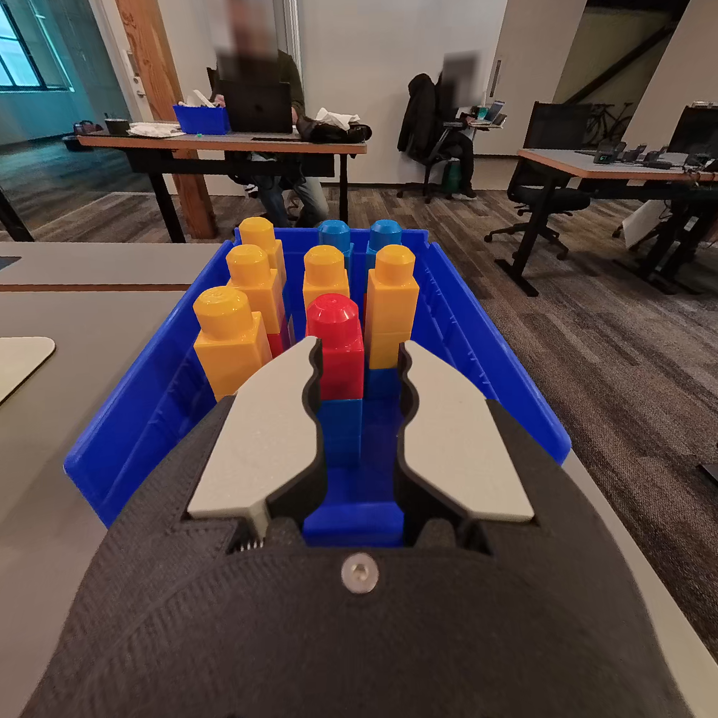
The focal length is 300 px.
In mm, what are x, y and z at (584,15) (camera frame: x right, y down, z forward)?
(2960, -4512, 4018)

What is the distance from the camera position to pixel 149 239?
2.594 metres

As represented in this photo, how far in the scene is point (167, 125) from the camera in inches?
62.57

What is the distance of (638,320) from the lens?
187.5 cm

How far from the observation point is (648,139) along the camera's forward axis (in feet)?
15.661

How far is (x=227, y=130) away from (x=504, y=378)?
76.03 inches

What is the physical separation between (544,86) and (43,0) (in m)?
6.015

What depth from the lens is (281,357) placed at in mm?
111

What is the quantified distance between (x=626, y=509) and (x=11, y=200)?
5348 mm

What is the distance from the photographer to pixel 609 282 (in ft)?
7.403

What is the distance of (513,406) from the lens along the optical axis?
0.172 m

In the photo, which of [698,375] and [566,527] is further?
[698,375]

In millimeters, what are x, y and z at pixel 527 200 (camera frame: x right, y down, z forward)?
(1320, -1245, 2397)

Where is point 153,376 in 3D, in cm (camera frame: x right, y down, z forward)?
(-11.8, 1.1, 17.5)

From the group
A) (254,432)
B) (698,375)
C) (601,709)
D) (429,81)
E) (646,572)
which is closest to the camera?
(601,709)

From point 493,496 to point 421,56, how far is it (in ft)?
15.739

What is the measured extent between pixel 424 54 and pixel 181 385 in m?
4.735

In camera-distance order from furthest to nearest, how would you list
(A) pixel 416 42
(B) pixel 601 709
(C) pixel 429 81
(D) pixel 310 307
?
(A) pixel 416 42 > (C) pixel 429 81 > (D) pixel 310 307 > (B) pixel 601 709

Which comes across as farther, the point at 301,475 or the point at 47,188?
the point at 47,188

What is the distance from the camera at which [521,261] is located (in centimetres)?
215.7

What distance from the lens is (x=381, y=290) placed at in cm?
20.9

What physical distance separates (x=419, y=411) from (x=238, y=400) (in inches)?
2.12

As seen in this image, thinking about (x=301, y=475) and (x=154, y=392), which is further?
(x=154, y=392)
